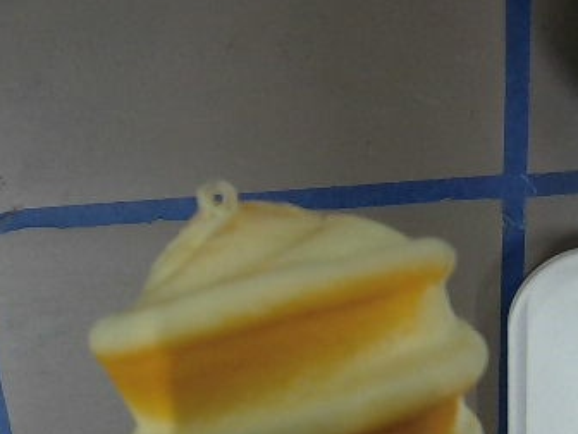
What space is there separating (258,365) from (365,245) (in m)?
0.024

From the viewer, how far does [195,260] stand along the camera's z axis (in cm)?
12.3

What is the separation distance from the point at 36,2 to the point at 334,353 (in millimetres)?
254

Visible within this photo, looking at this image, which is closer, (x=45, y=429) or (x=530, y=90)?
(x=530, y=90)

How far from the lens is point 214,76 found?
328mm

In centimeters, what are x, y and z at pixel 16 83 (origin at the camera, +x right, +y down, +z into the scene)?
(-11.1, -5.4, 32.7)

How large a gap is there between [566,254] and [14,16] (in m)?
0.249

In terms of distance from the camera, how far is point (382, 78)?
329mm

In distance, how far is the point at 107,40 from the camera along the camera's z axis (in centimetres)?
32.3

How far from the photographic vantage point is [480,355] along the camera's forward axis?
11.9 cm

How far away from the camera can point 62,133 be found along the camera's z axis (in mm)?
333

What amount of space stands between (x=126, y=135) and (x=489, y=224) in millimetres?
158

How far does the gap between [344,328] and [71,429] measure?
29.2 centimetres

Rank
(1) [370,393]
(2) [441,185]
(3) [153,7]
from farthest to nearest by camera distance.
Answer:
(2) [441,185] > (3) [153,7] > (1) [370,393]

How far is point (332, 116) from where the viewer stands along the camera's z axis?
0.333 m

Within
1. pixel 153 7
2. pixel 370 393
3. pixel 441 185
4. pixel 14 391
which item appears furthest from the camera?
pixel 14 391

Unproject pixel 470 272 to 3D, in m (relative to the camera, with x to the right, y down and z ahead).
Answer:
(0.079, 0.025, 0.352)

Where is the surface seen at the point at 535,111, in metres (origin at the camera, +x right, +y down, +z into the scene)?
(0.101, -0.043, 0.334)

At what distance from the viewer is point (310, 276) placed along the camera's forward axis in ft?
0.371

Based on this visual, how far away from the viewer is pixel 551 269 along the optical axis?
34.6 cm

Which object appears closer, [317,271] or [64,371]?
[317,271]

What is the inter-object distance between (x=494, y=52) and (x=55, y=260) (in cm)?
20.4

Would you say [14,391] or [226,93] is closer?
[226,93]
